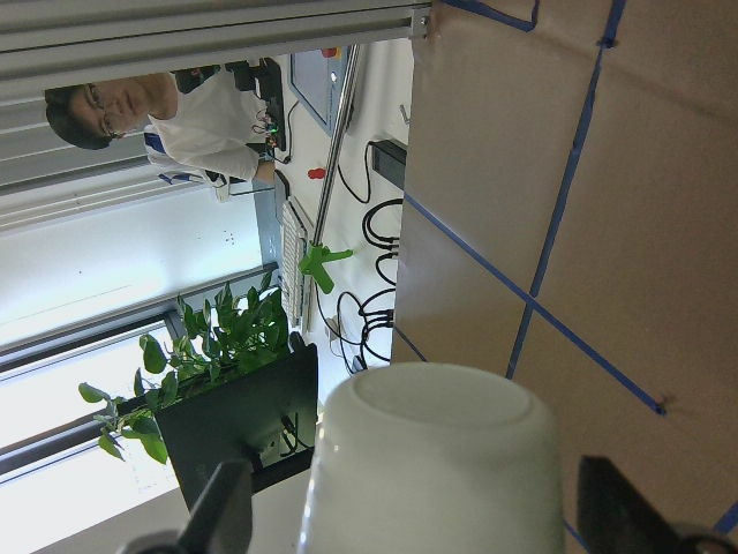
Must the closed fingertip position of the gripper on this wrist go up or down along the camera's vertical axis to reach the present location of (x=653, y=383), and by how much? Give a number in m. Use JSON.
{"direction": "down", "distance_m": 0.032}

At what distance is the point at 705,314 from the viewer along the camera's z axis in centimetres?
38.8

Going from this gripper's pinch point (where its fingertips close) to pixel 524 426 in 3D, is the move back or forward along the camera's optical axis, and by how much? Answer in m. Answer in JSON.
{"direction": "back", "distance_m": 0.050}

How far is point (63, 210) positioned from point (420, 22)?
3.42 meters

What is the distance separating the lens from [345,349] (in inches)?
51.13

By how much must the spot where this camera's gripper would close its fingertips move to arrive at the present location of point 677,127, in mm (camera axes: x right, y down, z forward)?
(197, -160, 204)

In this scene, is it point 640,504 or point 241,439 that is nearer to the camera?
point 640,504

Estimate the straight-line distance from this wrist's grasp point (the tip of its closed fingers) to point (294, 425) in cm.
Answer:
105.1

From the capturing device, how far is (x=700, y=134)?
352mm

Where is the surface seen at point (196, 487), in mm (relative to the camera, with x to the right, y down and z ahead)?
(-364, 438, 1116)

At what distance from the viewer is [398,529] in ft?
0.34

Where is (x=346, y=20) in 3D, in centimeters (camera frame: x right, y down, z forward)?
(-2.3, -23.5, 49.1)

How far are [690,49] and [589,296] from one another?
21.4 cm

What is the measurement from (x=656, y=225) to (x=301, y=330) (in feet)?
4.07

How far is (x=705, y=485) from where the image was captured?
17.04 inches

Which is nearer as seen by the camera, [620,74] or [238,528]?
[238,528]

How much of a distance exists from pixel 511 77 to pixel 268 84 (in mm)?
791

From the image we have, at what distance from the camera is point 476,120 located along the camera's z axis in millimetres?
538

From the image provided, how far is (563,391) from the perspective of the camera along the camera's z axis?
0.55 m

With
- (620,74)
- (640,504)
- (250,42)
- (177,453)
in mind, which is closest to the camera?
(640,504)

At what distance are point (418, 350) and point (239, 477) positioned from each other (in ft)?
2.26

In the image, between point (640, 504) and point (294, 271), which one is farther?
point (294, 271)

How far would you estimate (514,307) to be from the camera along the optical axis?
0.58 meters

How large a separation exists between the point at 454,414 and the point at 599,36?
1.249 ft

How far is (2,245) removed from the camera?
3263 mm

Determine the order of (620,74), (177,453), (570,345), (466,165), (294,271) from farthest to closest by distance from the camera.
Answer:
(294,271) → (177,453) → (466,165) → (570,345) → (620,74)

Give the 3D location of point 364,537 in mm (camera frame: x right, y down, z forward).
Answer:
(-1, 51, 106)
